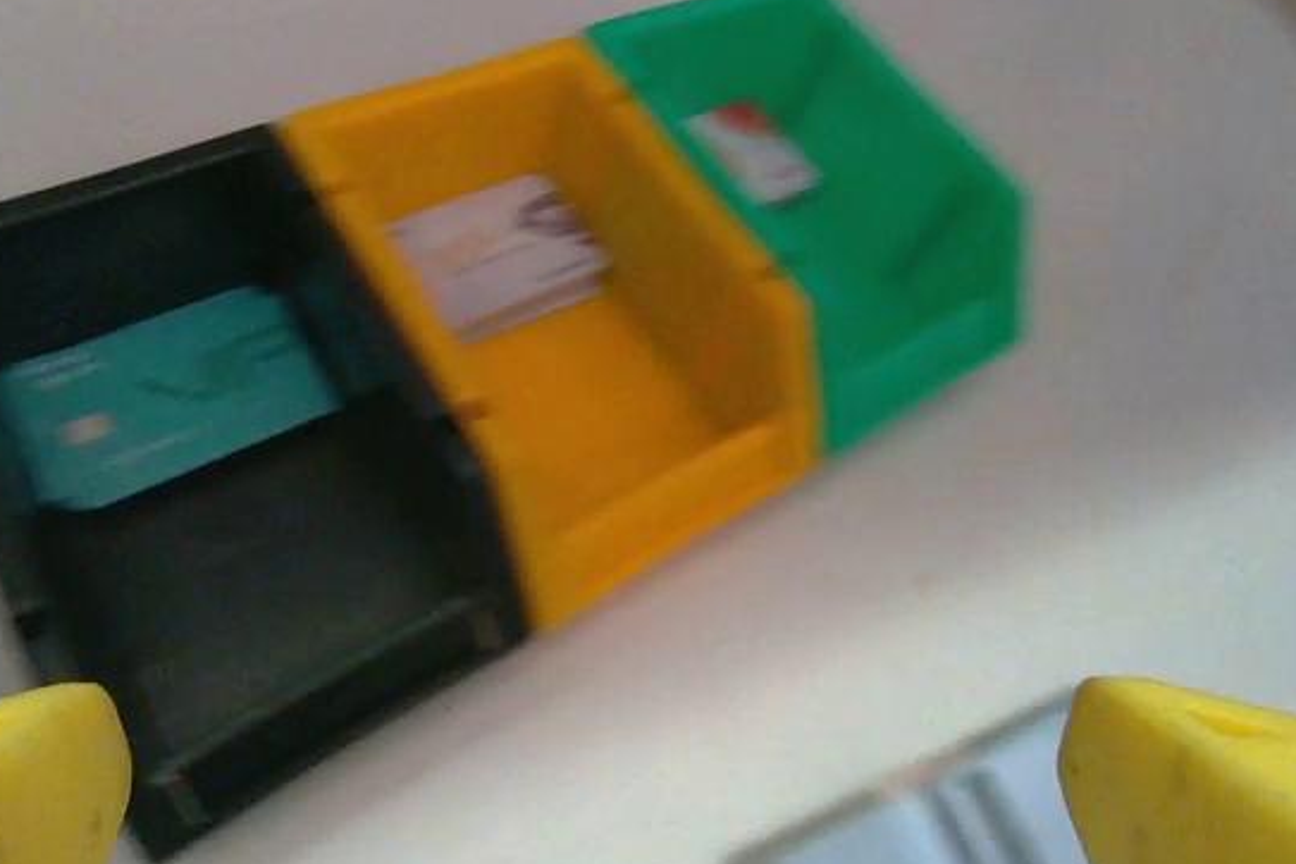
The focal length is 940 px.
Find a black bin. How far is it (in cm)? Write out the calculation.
Location: (266, 602)
Edge pixels: (32, 197), (357, 733)
Apparent size = √((357 - 32)² + (733 - 197)²) = 627 px
Real size ≈ 18.2 cm
Distance = focal length × real size / apparent size = 940 × 18.2 / 627 = 27.3 cm
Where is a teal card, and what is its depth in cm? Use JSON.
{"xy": [110, 416], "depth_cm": 31.1}
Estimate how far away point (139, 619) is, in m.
0.29
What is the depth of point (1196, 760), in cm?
7.5
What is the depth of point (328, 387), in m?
0.33
